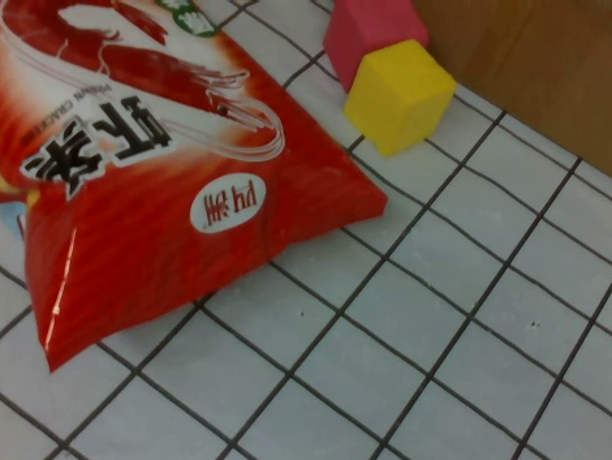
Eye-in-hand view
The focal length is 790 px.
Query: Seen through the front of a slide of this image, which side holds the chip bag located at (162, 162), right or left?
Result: Left.
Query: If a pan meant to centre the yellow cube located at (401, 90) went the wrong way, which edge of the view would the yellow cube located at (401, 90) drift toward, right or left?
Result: Right.
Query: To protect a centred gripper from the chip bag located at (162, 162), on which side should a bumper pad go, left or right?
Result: Left.
